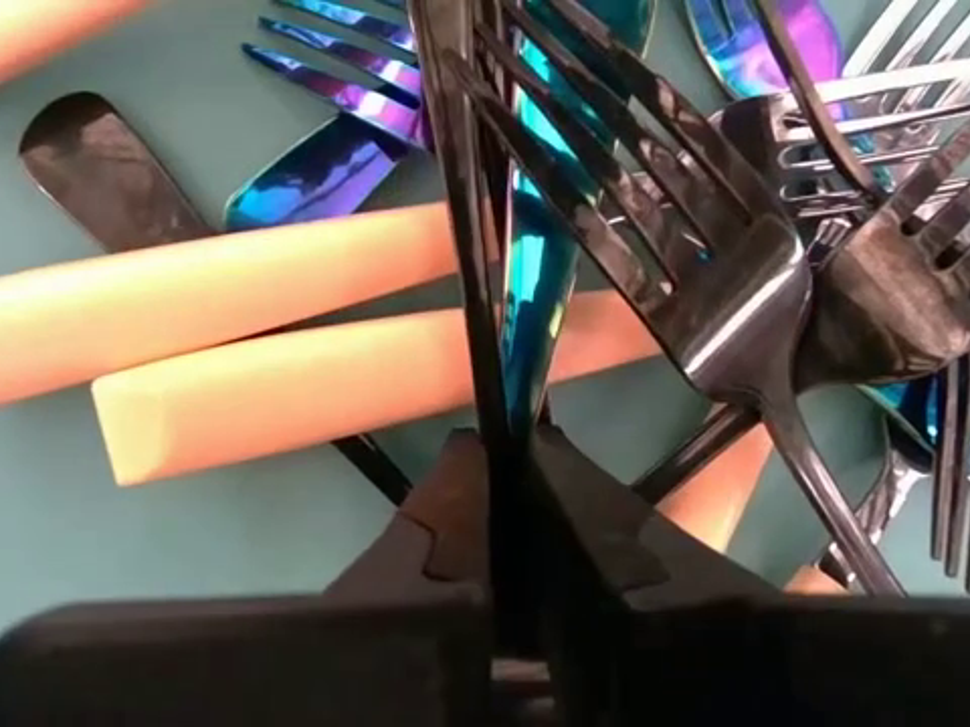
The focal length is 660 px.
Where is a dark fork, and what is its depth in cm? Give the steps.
Pixel: (722, 305)
Opposite edges: (655, 334), (786, 220)
Size in the image = sqrt((786 - 655)^2 + (334 - 220)^2) = 174 px
Physical size ≈ 2.5 cm
Distance from the camera = focal length * physical size / size in the image = 660 * 2.5 / 174 = 9.5 cm
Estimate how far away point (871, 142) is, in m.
0.12
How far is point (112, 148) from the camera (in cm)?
10.8
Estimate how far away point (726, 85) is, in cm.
12.0
